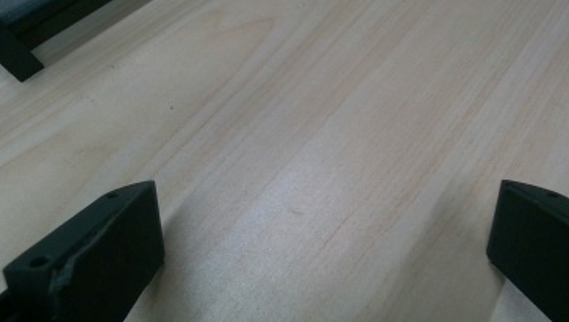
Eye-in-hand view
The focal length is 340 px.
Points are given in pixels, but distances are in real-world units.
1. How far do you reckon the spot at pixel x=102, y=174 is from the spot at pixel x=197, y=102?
49 mm.
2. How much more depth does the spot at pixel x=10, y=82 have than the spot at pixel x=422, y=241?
46 mm.
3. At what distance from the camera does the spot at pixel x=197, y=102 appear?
152 mm.
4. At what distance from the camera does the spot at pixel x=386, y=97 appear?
150 mm.
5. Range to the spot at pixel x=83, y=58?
169 mm.
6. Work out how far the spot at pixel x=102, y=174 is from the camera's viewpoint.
135 mm.
